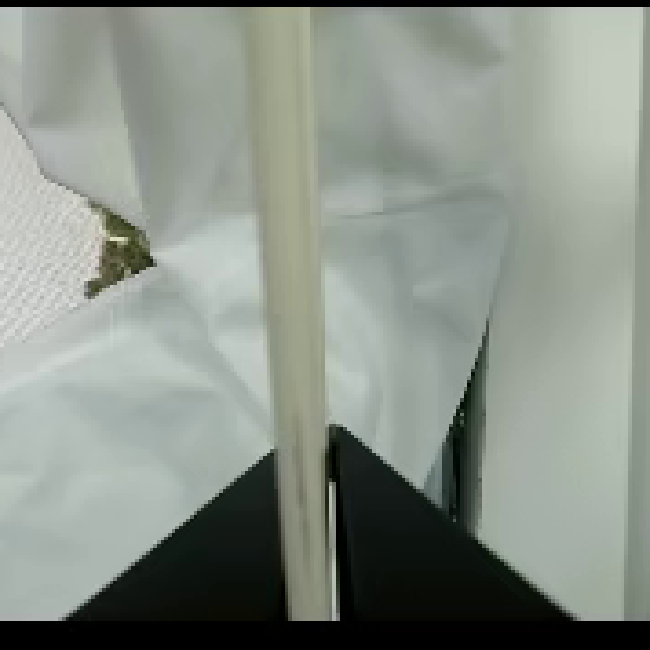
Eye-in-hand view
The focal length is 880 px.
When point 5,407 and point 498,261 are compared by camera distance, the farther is point 498,261.
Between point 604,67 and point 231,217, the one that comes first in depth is point 231,217.
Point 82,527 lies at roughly 273 mm from the camera.
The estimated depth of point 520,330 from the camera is 325 mm.
